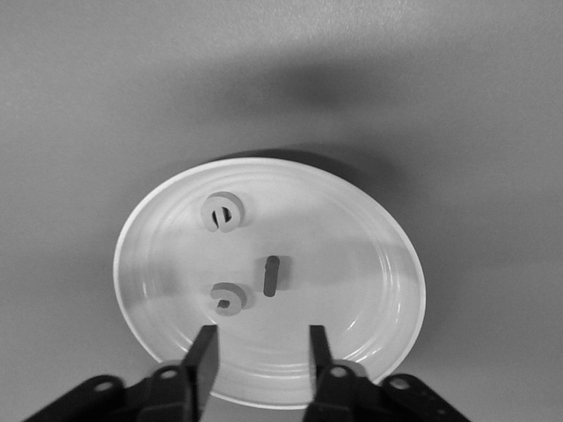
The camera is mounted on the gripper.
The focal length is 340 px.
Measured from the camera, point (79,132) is 20.3 cm away.
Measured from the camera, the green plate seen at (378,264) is 21.2 cm away.
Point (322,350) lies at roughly 13.4 cm from the camera.
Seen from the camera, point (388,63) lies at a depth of 17.2 cm.
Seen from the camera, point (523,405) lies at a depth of 26.7 cm.
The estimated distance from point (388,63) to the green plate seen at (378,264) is 11.5 cm.
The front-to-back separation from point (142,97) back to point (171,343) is 5.6 cm.
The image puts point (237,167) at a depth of 18.4 cm.
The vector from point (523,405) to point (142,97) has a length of 35.3 cm.
